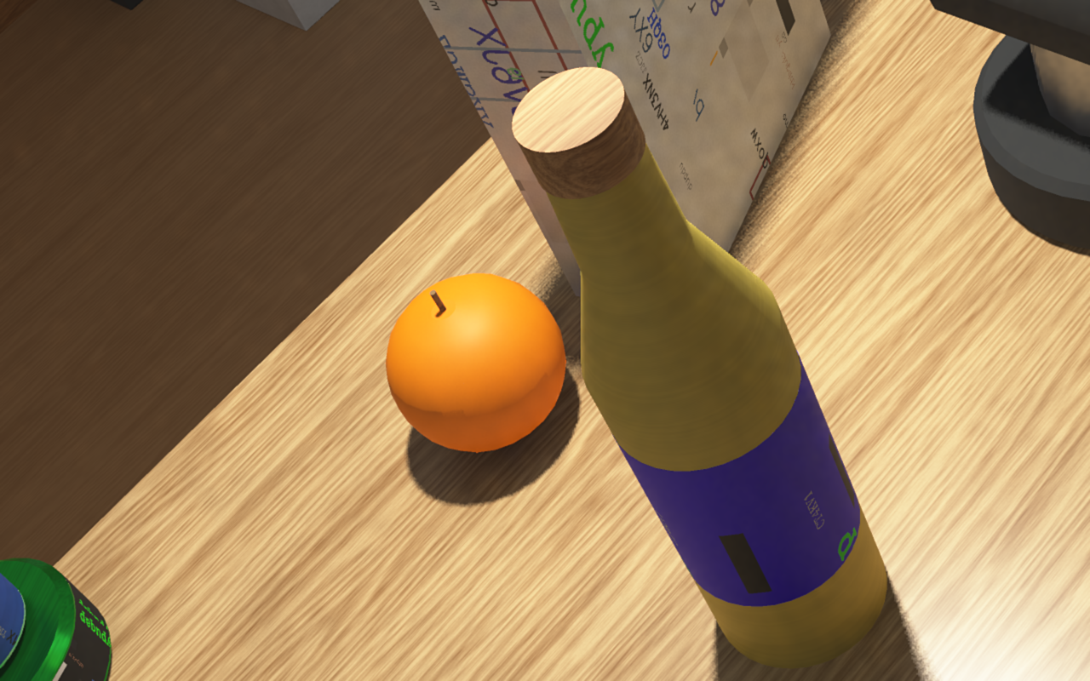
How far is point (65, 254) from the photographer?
2540 millimetres

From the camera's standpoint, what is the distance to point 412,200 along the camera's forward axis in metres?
2.334

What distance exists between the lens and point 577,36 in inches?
23.65

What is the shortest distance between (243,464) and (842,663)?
0.282 m

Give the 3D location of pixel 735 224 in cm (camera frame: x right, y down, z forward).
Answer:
(7.8, -4.7, 71.9)

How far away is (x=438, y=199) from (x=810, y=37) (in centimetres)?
18.2

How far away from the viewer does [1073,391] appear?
615 millimetres

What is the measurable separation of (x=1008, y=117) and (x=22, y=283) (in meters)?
2.089

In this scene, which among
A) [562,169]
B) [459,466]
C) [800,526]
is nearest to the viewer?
[562,169]

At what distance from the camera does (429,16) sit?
0.624 meters

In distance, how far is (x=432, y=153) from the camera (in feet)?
7.816

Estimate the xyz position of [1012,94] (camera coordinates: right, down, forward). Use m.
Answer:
(0.177, -0.093, 0.667)

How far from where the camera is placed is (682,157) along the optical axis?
674mm

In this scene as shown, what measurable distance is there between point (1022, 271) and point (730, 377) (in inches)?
8.57

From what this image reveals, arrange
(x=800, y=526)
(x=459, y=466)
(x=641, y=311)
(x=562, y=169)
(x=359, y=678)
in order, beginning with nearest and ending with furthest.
(x=562, y=169) < (x=641, y=311) < (x=800, y=526) < (x=359, y=678) < (x=459, y=466)

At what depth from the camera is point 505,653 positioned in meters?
0.631

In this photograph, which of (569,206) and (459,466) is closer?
(569,206)

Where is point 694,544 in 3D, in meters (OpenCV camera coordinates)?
(0.046, 0.062, 0.539)

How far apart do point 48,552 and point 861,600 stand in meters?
1.744

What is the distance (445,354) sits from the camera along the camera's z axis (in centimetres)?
65.2

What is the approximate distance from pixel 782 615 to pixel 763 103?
251 millimetres

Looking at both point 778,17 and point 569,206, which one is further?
point 778,17
